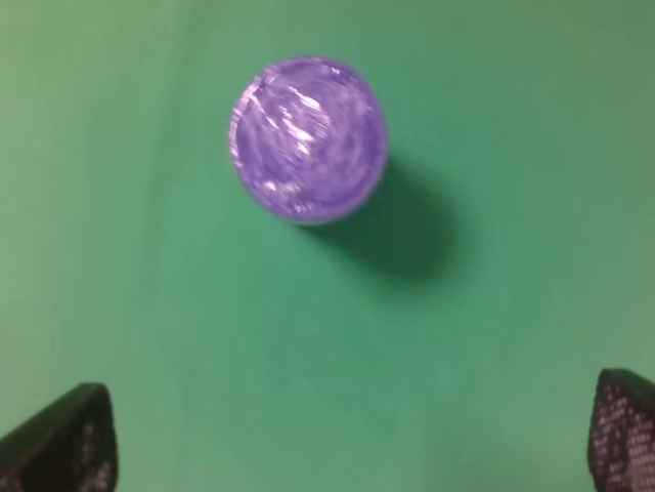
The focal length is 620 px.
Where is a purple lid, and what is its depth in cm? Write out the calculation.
Position in the image: (308, 138)
Edges: (308, 57), (308, 223)
Apparent size = 223 - 57 = 166 px
Actual size ≈ 6.5 cm
Depth = focal length * actual size / apparent size = 620 * 6.5 / 166 = 24.3 cm
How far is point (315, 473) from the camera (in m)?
0.366
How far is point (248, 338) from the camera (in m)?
0.363
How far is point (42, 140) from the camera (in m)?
0.357
